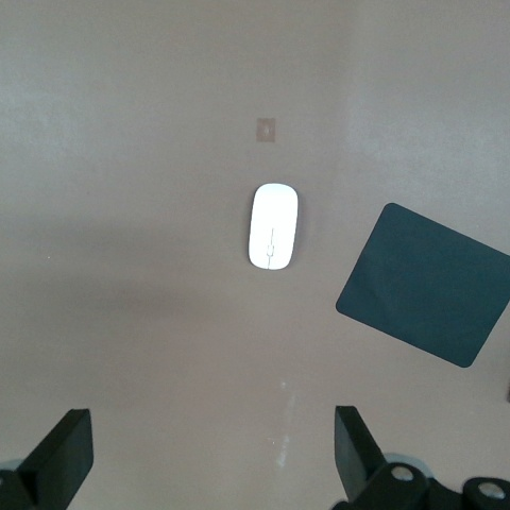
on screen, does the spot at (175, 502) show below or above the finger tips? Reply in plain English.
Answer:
In the photo, the spot at (175, 502) is below the finger tips.
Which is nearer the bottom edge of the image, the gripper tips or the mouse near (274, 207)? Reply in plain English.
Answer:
The gripper tips are closer to the bottom edge than the mouse near (274, 207).
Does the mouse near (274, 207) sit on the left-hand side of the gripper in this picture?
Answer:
no
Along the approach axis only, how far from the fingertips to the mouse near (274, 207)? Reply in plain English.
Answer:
The approach depth from the fingertips to the mouse near (274, 207) is about 37.8 centimeters.
